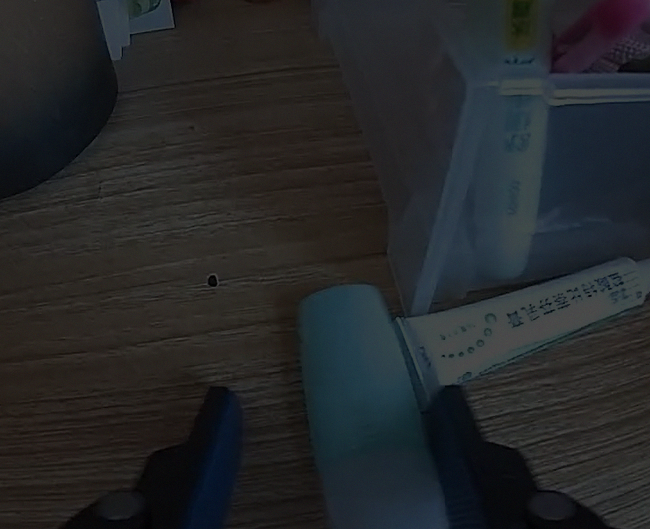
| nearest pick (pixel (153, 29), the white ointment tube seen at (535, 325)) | The white ointment tube seen at (535, 325) |
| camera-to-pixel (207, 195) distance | 0.17m |
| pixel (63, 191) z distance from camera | 0.17m |
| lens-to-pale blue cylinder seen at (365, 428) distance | 0.11m |
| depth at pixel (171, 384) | 0.13m |
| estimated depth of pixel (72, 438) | 0.12m |
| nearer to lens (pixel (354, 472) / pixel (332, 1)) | Pixel (354, 472) |
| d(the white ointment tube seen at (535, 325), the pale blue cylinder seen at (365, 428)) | 0.05m |
